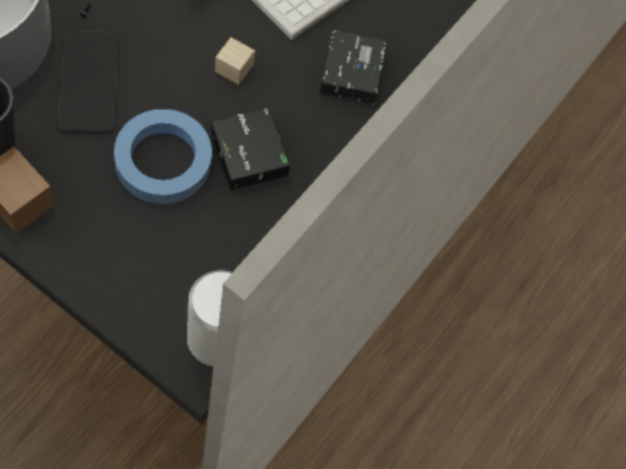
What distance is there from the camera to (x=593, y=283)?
2.014 meters

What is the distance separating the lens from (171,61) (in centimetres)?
137.9

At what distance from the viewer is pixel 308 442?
183.8 cm

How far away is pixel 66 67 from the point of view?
1.349 meters

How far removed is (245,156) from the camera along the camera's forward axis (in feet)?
4.280

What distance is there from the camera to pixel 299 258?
88.2 cm
